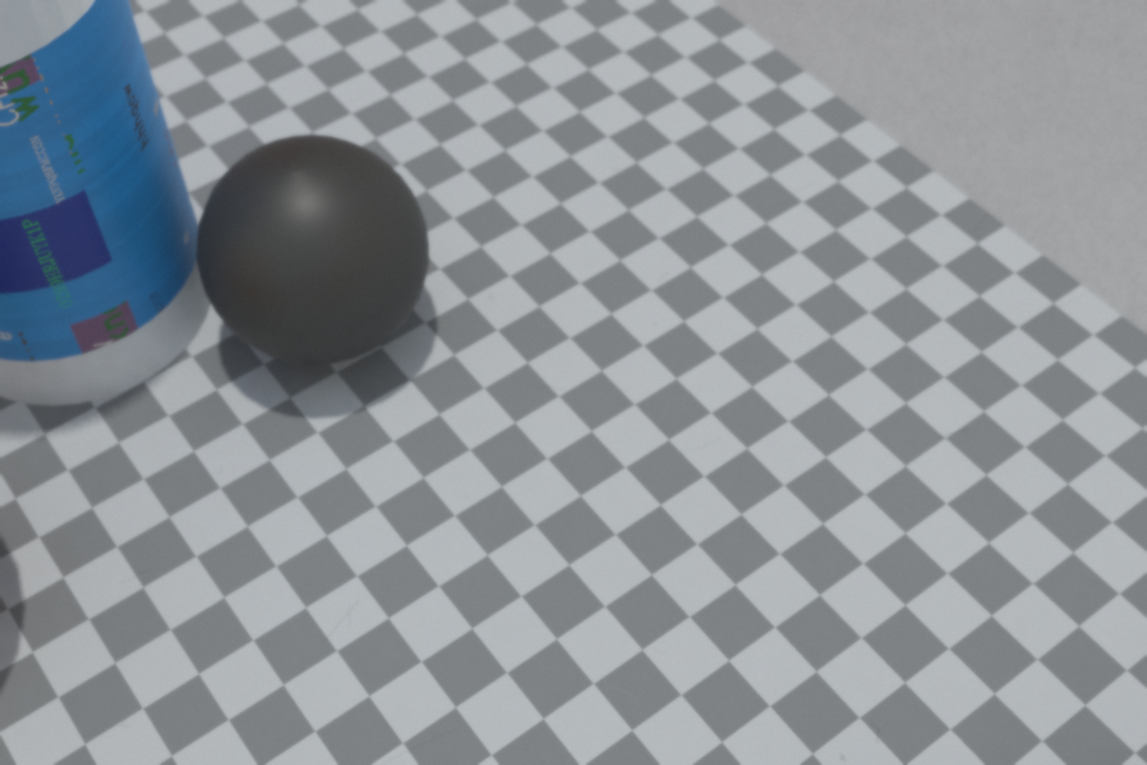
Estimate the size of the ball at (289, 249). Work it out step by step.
Real size: about 4.6 cm
Edges: (196, 249), (428, 249)
Size in the image = 428 - 196 = 232 px
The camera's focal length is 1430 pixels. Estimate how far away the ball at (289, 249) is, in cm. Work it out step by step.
Depth = focal length * real size / size in the image = 1430 * 4.6 / 232 = 28.4 cm
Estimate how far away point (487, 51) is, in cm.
37.2
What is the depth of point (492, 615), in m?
0.271
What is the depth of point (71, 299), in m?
0.280
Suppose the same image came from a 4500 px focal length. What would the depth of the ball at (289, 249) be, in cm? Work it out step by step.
Depth = focal length * real size / size in the image = 4500 * 4.6 / 232 = 89.2 cm
